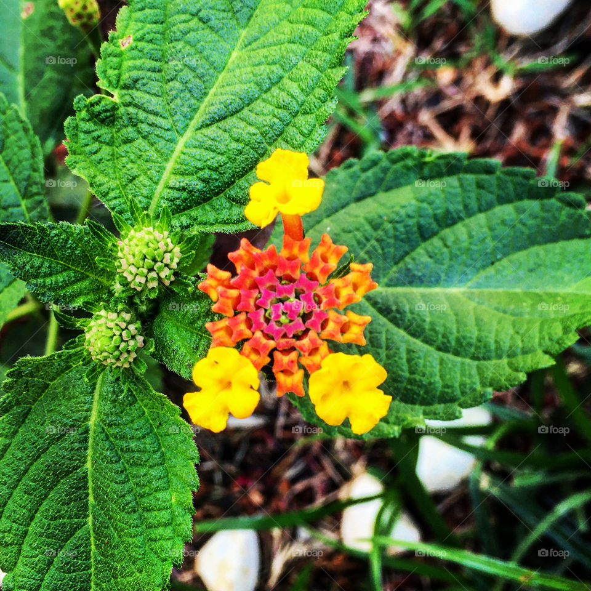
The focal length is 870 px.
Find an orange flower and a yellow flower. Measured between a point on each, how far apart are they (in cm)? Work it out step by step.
Orange flower: at (287, 306), depth ≈ 11.5 cm
Yellow flower: at (222, 389), depth ≈ 11.3 cm
Offset across the image ≈ 1.4 cm
Depth offset = 11.5 - 11.3 = 0.2 cm
Total distance = sqrt(offset across the image^2 + depth offset^2) = sqrt(1.4^2 + 0.2^2) = 1.4 cm
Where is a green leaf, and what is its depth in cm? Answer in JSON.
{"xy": [182, 331], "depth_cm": 12.2}
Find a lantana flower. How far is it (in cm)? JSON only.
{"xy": [293, 309], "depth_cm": 11.5}
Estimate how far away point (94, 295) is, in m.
0.125
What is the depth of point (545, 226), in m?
0.137
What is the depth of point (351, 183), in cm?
14.2
